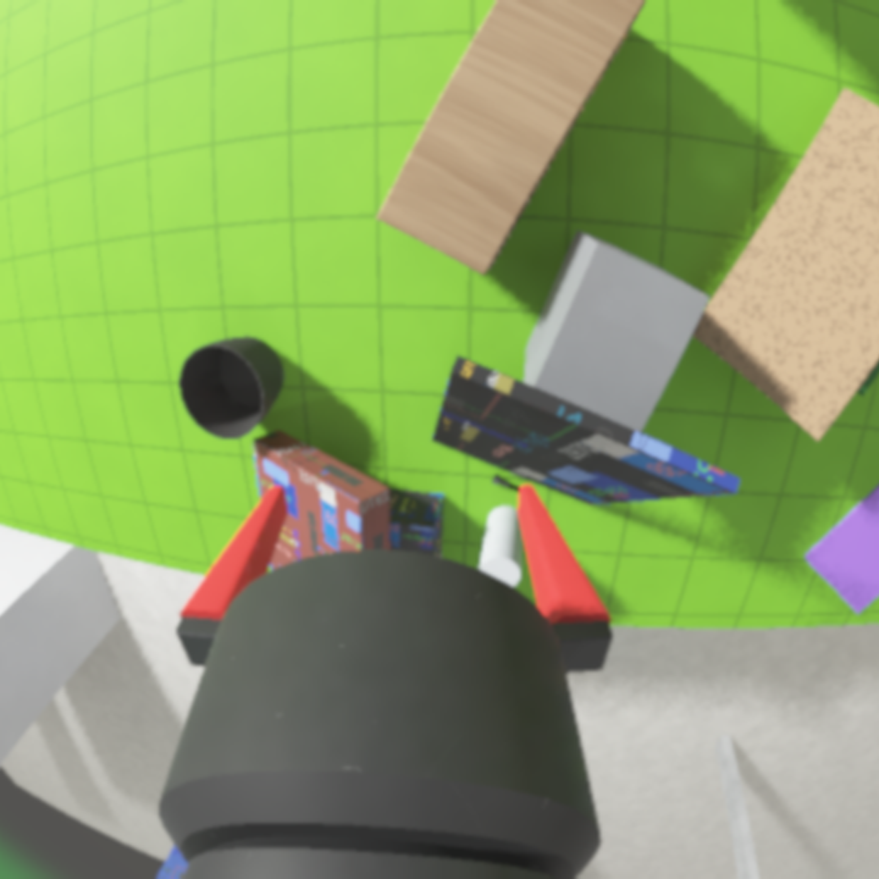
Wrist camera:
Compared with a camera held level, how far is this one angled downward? 64 deg
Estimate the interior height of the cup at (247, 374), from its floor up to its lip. 0.04 m
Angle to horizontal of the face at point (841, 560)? 0 deg
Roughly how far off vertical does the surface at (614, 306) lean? 90 deg
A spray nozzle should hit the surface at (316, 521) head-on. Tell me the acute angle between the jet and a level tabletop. 58 deg
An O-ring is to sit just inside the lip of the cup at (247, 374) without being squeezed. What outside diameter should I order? 0.06 m
